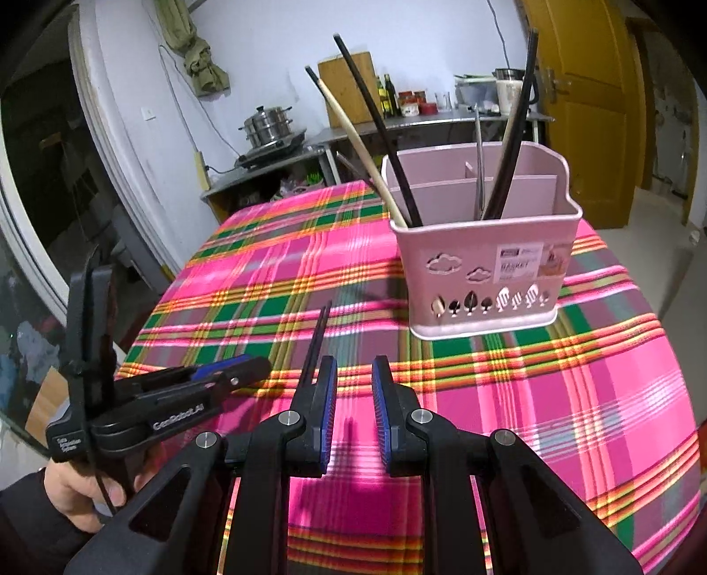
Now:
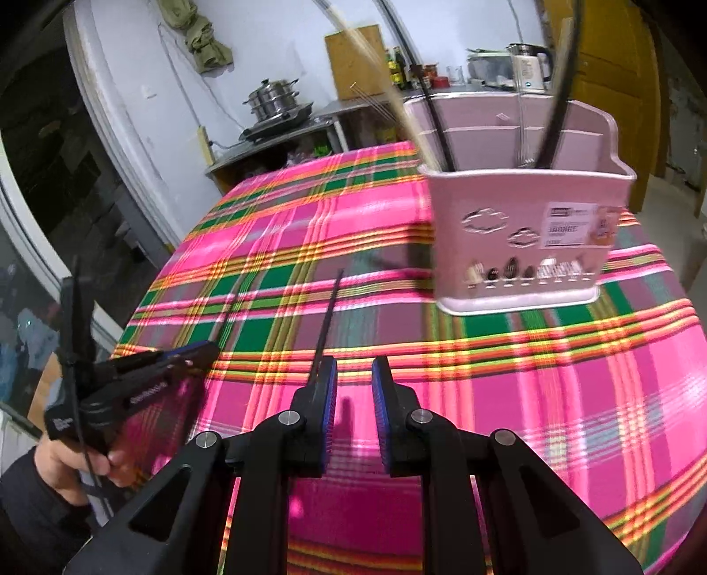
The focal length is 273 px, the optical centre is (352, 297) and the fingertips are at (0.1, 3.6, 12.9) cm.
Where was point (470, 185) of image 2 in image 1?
[429, 237]
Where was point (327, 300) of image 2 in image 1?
[318, 328]
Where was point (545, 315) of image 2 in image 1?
[505, 337]
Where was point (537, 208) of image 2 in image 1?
[489, 250]
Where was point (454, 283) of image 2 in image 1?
[423, 314]
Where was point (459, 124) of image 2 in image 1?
[424, 179]
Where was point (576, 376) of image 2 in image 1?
[530, 389]
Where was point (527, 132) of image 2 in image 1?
[485, 183]
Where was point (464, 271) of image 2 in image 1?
[431, 304]
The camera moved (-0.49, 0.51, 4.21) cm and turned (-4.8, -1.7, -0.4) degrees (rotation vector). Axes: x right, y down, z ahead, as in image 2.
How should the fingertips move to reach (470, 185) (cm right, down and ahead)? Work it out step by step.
Same point in image 1: (429, 237)
Lens distortion: too large to triangulate
Estimated depth ≈ 12.1 cm
Right of the camera ≈ 6.0 cm
Down from the camera ≈ -5.7 cm
Offset = (right, down, depth) − fingertips = (6.0, -5.7, 12.1) − (0.1, 3.6, 12.9) = (5.9, -9.3, -0.8) cm
Between the fingers? no
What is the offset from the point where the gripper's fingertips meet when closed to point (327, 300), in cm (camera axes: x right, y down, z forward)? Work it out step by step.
Same point in image 1: (318, 328)
Lens distortion: small
Without the rotation = (318, 328) rotated by (4.8, 1.7, 0.4) degrees = (326, 305)
Disparity in y = 305 − 300 = 5 px, too small to triangulate
Estimated depth ≈ 24.3 cm
Right of the camera = (x − centre x) × depth ÷ focal length = (327 − 352) × 24.3 ÷ 273 = -2.2 cm
Down from the camera = (y − centre y) × depth ÷ focal length = (300 − 297) × 24.3 ÷ 273 = 0.3 cm
Offset = (right, down, depth) − fingertips = (-2.2, 0.3, 24.3) − (0.1, 3.6, 12.9) = (-2.3, -3.3, 11.4) cm
Between the fingers? no
